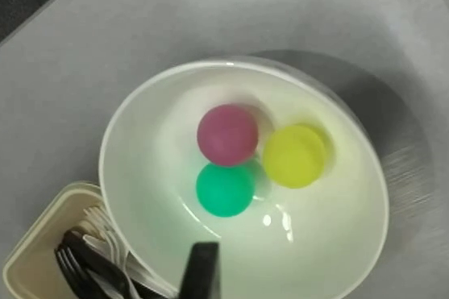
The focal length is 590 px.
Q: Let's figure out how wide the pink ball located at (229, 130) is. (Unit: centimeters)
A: I'd put it at 4 cm.
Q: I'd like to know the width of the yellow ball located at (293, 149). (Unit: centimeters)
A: Somewhere near 4 cm.
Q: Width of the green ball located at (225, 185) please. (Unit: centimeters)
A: I'd put it at 4 cm.
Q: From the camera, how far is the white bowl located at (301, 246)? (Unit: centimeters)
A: Depth: 41 cm.
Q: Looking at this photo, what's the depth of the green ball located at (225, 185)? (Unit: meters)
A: I'd estimate 0.38 m.
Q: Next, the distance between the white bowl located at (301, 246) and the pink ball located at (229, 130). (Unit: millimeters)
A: About 97 mm apart.
